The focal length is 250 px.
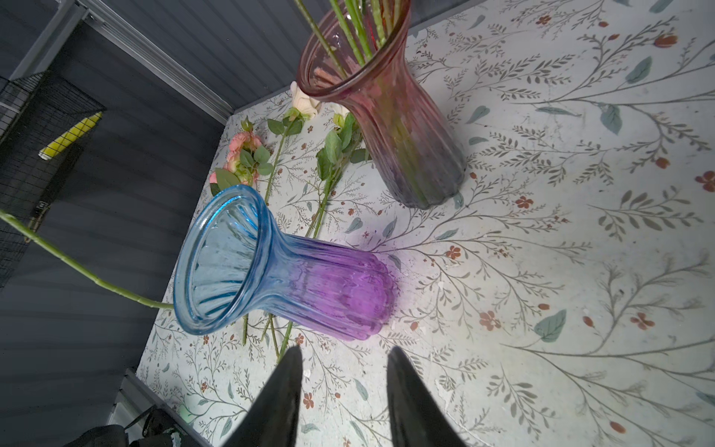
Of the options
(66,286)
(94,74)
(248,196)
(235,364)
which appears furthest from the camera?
(94,74)

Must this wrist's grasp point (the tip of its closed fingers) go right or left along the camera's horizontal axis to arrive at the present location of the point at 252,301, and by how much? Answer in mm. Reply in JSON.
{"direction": "left", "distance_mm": 60}

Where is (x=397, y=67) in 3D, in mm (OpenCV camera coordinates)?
(40, -104, 186)

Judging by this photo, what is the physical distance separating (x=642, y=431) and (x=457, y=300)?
14.7cm

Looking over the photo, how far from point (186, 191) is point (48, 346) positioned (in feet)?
1.402

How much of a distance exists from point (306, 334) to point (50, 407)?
62.5 cm

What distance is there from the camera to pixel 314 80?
210 millimetres

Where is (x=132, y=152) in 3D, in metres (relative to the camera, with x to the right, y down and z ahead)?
(-0.550, -0.158, 0.650)

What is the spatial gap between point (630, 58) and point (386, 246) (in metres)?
0.326

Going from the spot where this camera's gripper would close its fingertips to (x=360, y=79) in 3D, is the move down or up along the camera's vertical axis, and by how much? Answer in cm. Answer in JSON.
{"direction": "up", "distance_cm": 13.7}

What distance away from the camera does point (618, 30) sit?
0.283m

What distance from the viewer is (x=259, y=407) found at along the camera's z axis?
0.065 metres

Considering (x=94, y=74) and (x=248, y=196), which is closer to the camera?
(x=248, y=196)

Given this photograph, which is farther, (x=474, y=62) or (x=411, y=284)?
(x=474, y=62)

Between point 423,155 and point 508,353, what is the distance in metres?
0.199

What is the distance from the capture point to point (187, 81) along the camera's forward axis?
74.5 centimetres

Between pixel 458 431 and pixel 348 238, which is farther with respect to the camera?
pixel 348 238

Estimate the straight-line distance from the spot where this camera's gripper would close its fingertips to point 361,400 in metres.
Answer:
0.260

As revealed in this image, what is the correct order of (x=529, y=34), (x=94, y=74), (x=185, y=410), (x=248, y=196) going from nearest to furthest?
1. (x=248, y=196)
2. (x=529, y=34)
3. (x=185, y=410)
4. (x=94, y=74)

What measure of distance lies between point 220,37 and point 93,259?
0.578 meters

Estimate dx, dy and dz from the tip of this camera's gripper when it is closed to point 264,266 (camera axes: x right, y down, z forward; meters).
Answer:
(-0.054, -0.019, 0.081)

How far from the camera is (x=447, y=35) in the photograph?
1.377 feet

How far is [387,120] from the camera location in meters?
0.219

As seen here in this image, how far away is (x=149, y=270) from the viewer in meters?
0.675

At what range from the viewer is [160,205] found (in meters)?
0.701

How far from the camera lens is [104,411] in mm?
599

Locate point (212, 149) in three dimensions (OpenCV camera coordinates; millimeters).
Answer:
(-435, -212, 827)
